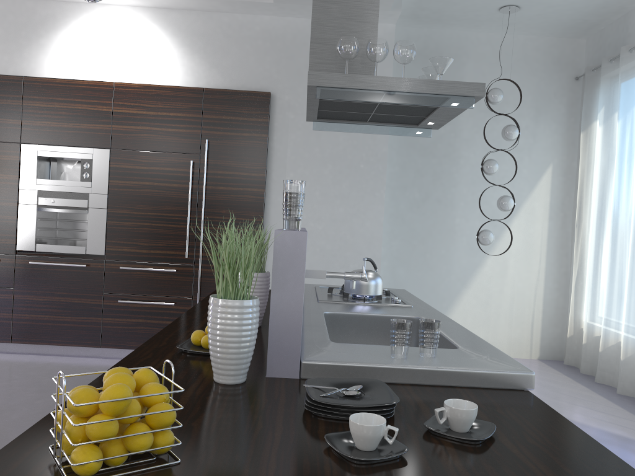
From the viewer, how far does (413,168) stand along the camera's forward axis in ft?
19.5

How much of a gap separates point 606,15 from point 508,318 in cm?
318

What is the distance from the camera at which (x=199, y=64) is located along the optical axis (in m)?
5.00

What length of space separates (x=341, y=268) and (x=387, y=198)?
1.23 m

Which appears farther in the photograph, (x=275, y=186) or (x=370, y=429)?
(x=275, y=186)

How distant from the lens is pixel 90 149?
4.93 meters

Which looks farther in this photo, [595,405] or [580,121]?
[580,121]

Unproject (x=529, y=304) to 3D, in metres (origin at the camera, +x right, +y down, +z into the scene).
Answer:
(2.31, 0.72, 6.00)

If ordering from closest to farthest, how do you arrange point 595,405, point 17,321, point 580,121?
point 595,405, point 17,321, point 580,121

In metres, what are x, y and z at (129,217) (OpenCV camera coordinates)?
(-1.69, -0.18, 4.95)

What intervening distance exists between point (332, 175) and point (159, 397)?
411cm

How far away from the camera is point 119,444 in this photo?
1.01 m

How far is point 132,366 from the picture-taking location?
169 centimetres

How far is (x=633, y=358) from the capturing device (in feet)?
15.3

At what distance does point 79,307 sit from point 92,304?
0.11 meters

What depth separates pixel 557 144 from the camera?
5.97 meters

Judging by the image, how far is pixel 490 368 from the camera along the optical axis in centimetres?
171

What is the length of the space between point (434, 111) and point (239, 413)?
2404mm

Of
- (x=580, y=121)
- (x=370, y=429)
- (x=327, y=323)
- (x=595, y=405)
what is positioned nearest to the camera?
(x=370, y=429)

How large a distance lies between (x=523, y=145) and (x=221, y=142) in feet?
10.7

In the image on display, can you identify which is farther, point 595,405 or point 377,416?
point 595,405

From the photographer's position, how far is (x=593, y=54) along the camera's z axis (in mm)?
5769

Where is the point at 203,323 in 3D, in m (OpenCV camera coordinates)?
(-0.51, 0.38, 2.47)
